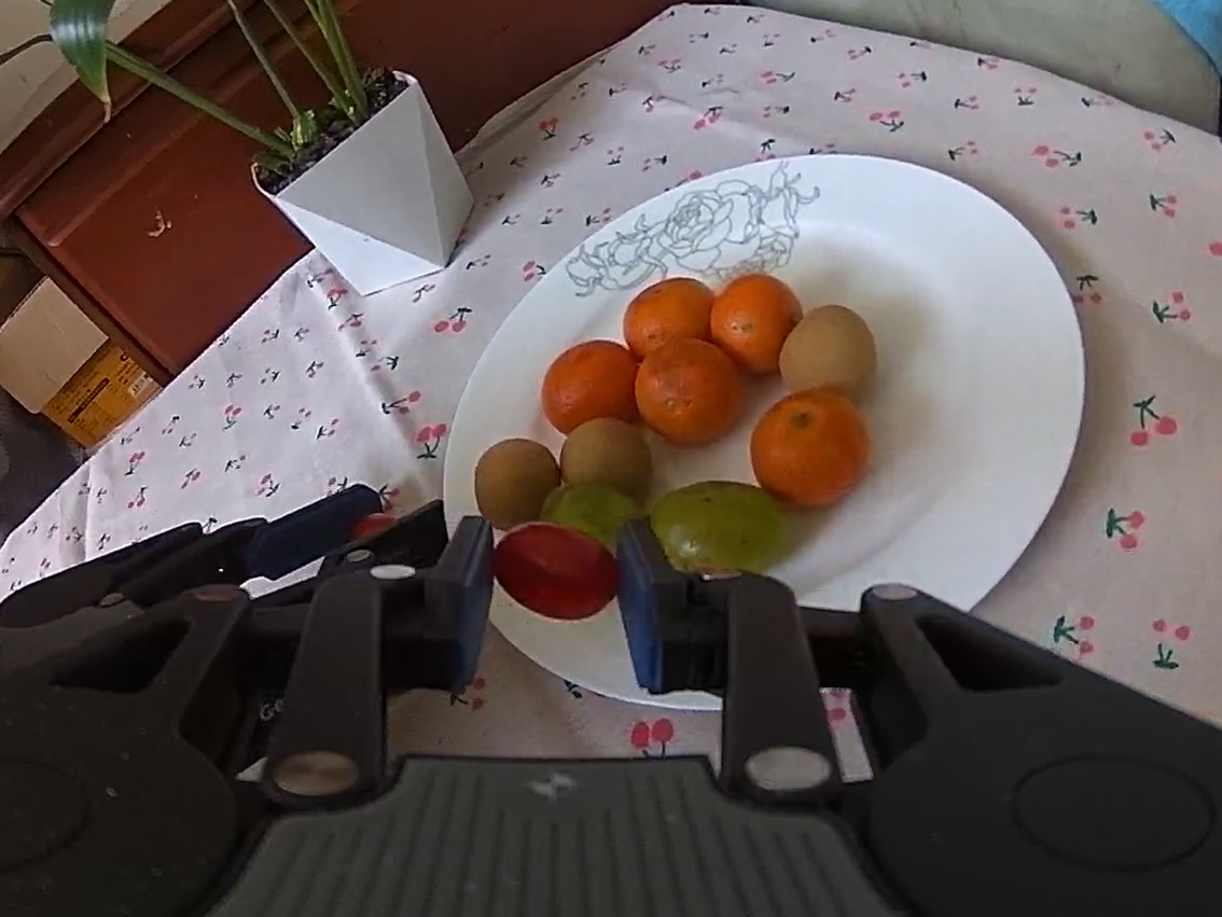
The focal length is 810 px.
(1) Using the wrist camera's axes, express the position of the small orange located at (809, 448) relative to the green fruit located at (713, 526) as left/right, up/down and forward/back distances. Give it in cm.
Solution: 2.4 centimetres to the right / 1.9 centimetres up / 0.1 centimetres forward
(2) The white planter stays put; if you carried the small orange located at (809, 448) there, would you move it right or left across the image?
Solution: left
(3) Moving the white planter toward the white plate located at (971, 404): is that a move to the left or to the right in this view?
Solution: right
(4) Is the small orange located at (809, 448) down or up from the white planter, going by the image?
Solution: down
